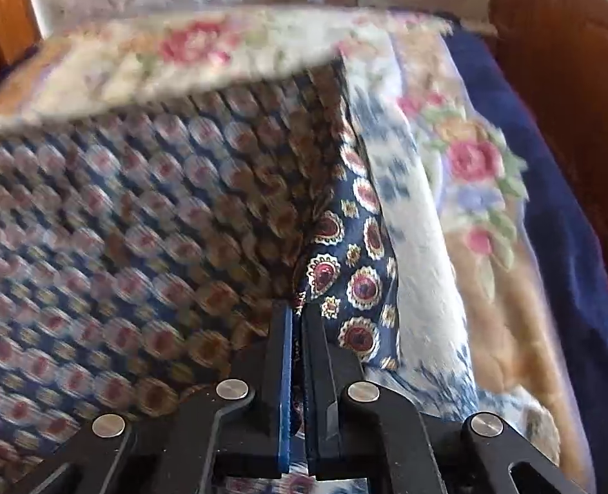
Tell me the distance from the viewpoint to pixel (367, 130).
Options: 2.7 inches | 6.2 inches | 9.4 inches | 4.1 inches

9.4 inches

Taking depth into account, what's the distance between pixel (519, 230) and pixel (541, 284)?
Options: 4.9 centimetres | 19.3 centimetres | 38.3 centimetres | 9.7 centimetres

9.7 centimetres

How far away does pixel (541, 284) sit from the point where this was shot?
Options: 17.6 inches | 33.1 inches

17.6 inches

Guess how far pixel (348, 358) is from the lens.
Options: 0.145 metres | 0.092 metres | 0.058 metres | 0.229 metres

0.092 metres

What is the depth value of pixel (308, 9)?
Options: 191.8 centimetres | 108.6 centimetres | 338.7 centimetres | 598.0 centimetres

108.6 centimetres

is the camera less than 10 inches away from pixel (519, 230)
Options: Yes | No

No

